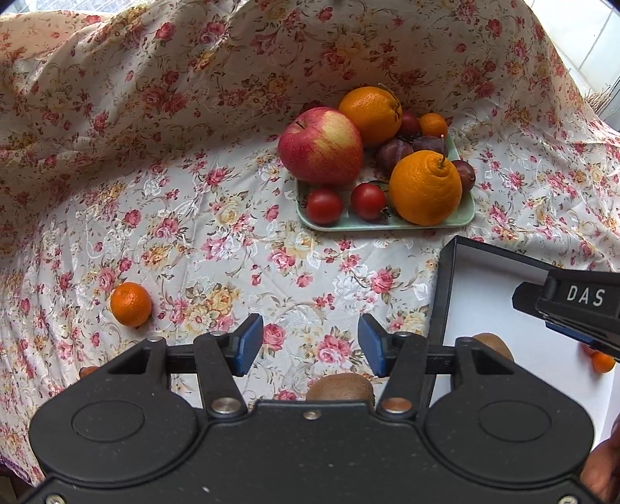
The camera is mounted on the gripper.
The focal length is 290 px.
Of two statements, 'the green tray at (x=464, y=214) is left of the centre' and 'the green tray at (x=464, y=214) is right of the centre', which is false, the first or the second? The first.
If you stuck a marker halfway between the reddish fruit at (x=465, y=170) and the apple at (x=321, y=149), which side of the marker would the apple be on, right or left? Left.
Would the green tray at (x=464, y=214) be on the left or right hand side of a person looking over the camera's shoulder? Right.
Approaching the reddish fruit at (x=465, y=170) to sweep it apart from the red tomato at (x=369, y=202): come at it from the left or right, in camera terms? Left.
Should a claim that the apple takes up more space than the red tomato at (x=369, y=202) be corrected? No.
If you rescaled a life-size picture of the red tomato at (x=369, y=202) to the real size of the apple, would it get smaller? No.
